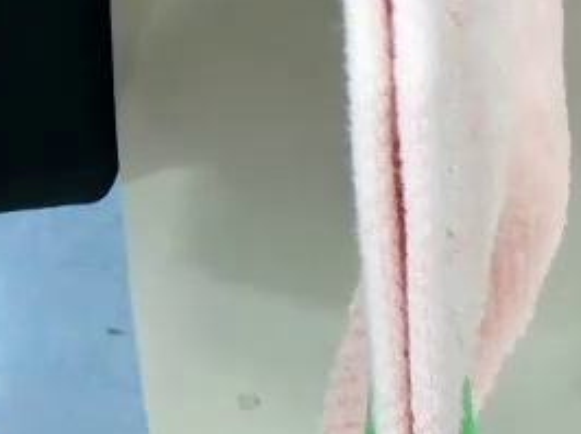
Is it the case that the spot at pixel x=29, y=238 is closer to the camera than the spot at pixel x=293, y=380? Answer yes or no. -> no
How far does the camera sit from the spot at pixel x=138, y=256? -> 63.6 cm
What's the z-distance of the spot at pixel x=309, y=308 from the camera? -> 58.4 cm
what depth is the spot at pixel x=66, y=384 at -> 192.1 cm
For the log: distance between the spot at pixel x=293, y=380 and the spot at pixel x=309, y=308? -> 6.3 cm
In this photo, does the spot at pixel x=46, y=73 lie less than 130 cm from the point the shot was taken from? Answer yes or no. -> yes
Range to the spot at pixel x=258, y=14? -> 54.9 cm
